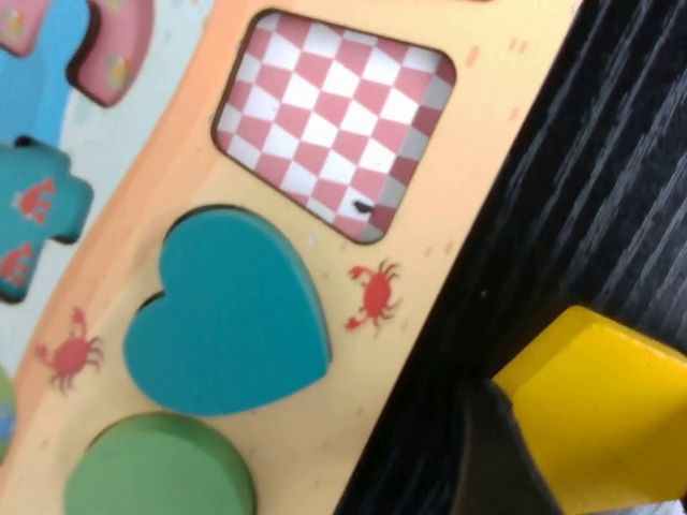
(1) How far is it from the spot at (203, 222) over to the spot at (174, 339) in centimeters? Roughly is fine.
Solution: 2 centimeters.
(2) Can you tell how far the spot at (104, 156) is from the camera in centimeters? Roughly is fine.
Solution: 11 centimeters.
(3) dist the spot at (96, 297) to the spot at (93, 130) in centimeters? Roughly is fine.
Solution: 3 centimeters.
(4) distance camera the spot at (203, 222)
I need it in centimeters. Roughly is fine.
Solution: 11 centimeters.
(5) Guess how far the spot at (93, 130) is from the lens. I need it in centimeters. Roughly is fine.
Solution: 11 centimeters.
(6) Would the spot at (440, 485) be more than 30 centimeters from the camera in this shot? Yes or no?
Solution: No.
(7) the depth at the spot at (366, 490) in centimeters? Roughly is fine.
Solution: 13 centimeters.
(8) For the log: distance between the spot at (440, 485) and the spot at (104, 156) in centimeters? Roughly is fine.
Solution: 9 centimeters.
